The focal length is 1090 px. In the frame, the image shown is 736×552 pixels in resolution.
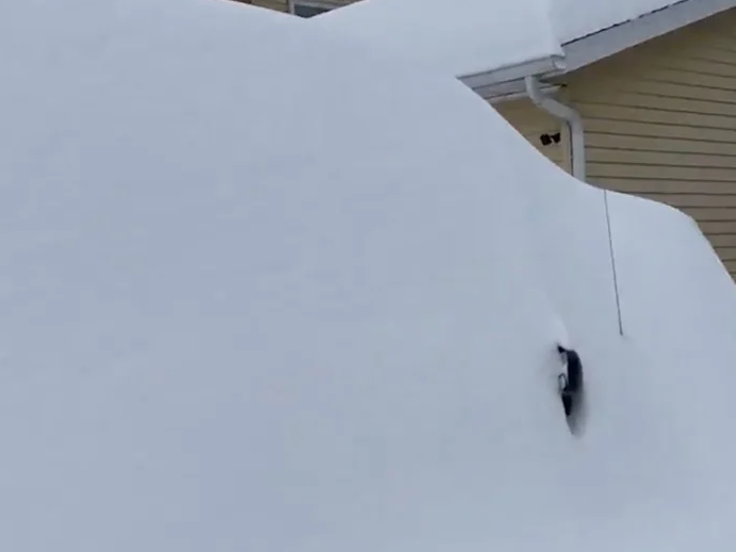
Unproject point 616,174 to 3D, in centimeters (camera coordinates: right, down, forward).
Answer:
(222, -91, 959)

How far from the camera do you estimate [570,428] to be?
4.31 meters

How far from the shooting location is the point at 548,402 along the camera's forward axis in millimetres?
4286

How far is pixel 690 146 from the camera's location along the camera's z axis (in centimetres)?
1022

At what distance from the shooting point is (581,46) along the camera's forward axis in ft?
28.6

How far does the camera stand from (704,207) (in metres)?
10.3

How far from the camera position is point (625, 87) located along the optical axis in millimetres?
9676

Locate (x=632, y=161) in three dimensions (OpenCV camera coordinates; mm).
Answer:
(2402, -1044, 9720)

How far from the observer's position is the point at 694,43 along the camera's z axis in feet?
33.7

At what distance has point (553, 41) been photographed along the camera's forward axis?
8.62 m

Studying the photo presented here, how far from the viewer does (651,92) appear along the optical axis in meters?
9.89
